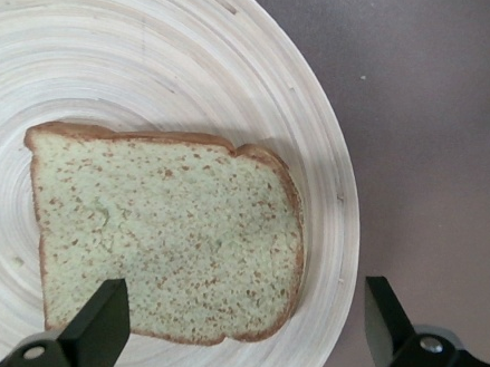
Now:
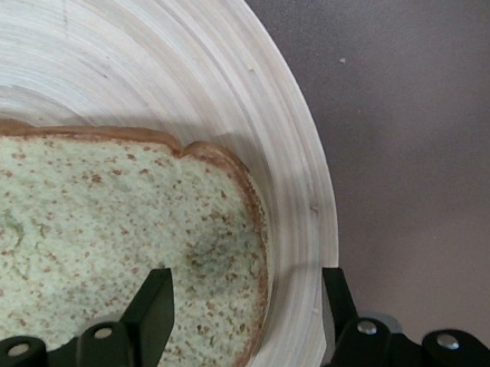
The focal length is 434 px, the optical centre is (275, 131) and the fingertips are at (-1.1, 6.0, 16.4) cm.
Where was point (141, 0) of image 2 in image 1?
[205, 34]
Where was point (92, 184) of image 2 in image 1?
[165, 177]
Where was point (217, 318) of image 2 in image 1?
[262, 284]
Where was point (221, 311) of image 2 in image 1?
[266, 279]
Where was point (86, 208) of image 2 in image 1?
[160, 196]
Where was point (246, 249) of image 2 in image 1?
[286, 229]
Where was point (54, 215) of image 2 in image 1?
[134, 202]
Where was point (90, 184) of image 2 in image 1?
[164, 177]
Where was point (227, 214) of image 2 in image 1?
[272, 201]
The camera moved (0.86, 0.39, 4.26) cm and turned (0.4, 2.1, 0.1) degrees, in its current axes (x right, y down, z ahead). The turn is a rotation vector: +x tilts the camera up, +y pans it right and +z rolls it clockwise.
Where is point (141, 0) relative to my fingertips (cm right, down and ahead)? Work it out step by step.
Match in image 1: (205, 34)
Lens distortion: small
Without the rotation = (205, 34) rotated by (-0.4, -2.1, -0.1) degrees = (189, 37)
Shift in x = 189 − 141 = 48 px
Pixels from centre = 189 − 275 = -86 px
Depth = (focal length × move right − pixels from centre × move ahead) ÷ shift = (434 × 0.86 − (-86) × 4.26) ÷ 48 = (373.24 − (-366.36)) ÷ 48 = 739.6 ÷ 48 = 15.4 cm
Right of the camera = (x − centre x) × depth ÷ focal length = (141 − 275) × 15.4 ÷ 434 = -4.8 cm
Down from the camera = (y − centre y) × depth ÷ focal length = (0 − 131) × 15.4 ÷ 434 = -4.6 cm
Offset = (right, down, depth) − fingertips = (-4.8, -4.6, 15.4) − (-1.1, 6.0, 16.4) = (-3.7, -10.6, -1.0) cm
Between the fingers? no
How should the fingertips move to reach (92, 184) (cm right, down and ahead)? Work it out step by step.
Match in image 1: (165, 177)
Lens distortion: small
Without the rotation = (165, 177) rotated by (-0.4, -2.1, -0.1) degrees = (148, 181)
Shift in x = 148 − 92 = 56 px
Pixels from centre = 148 − 275 = -127 px
Depth = (focal length × move right − pixels from centre × move ahead) ÷ shift = (434 × 0.86 − (-127) × 4.26) ÷ 56 = (373.24 − (-541.02)) ÷ 56 = 914.26 ÷ 56 = 16.3 cm
Right of the camera = (x − centre x) × depth ÷ focal length = (92 − 275) × 16.3 ÷ 434 = -6.9 cm
Down from the camera = (y − centre y) × depth ÷ focal length = (184 − 131) × 16.3 ÷ 434 = 2.0 cm
Offset = (right, down, depth) − fingertips = (-6.9, 2.0, 16.3) − (-1.1, 6.0, 16.4) = (-5.8, -4.0, -0.1) cm
Between the fingers? no
